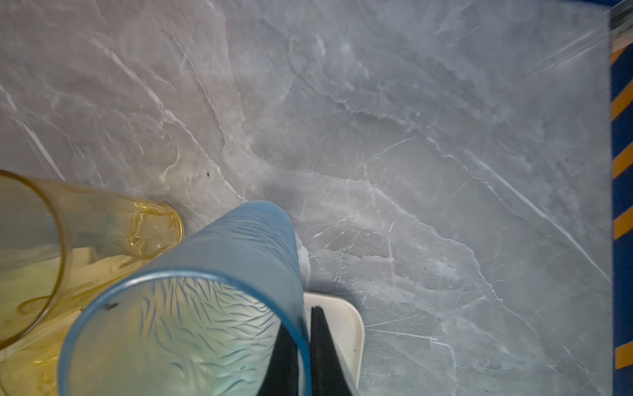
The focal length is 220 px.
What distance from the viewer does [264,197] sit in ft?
0.834

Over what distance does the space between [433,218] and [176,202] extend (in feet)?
0.967

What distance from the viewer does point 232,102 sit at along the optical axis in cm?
26.0

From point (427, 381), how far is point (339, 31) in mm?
396

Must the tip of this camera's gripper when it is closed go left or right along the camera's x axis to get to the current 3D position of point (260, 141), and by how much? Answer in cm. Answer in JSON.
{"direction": "left", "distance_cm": 5.5}

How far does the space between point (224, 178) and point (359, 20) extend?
0.243 m

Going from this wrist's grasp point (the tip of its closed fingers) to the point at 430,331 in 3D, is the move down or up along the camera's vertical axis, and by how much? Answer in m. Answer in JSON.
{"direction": "down", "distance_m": 0.098}

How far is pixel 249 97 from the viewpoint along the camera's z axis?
0.261 meters

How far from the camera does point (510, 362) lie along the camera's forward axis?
254mm

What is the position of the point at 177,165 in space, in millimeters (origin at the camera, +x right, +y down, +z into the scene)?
(-149, -27, 252)

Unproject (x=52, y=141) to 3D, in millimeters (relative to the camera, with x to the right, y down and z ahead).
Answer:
(-285, -52, 246)

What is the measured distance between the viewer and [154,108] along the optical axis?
0.255 m

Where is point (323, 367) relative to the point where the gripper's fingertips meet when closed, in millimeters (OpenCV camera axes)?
(5, -3, -31)

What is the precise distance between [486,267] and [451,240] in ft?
0.167

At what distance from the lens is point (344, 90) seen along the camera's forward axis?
26.8cm

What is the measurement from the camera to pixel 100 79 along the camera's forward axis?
0.833 feet

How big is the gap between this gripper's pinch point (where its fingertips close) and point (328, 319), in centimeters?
17.2

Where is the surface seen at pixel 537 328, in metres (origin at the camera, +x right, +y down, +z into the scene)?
(0.266, 0.149, 0.259)

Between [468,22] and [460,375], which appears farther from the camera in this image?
[468,22]

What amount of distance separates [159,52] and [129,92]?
0.181ft

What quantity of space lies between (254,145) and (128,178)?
142mm

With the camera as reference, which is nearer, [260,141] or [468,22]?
[260,141]

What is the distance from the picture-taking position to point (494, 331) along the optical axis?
10.08 inches

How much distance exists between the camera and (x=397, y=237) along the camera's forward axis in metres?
0.258
